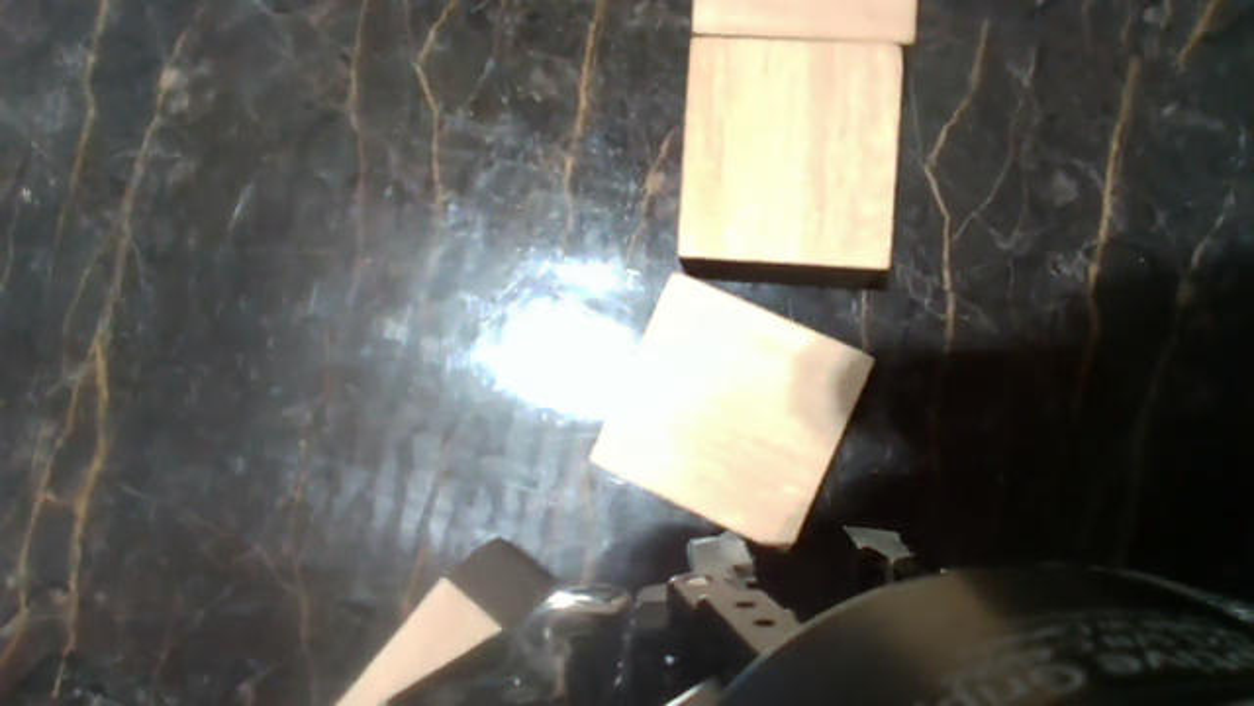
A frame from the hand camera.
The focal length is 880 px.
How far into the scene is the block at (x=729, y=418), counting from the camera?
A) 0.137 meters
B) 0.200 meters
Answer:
B
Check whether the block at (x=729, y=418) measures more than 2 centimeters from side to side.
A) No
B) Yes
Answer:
B
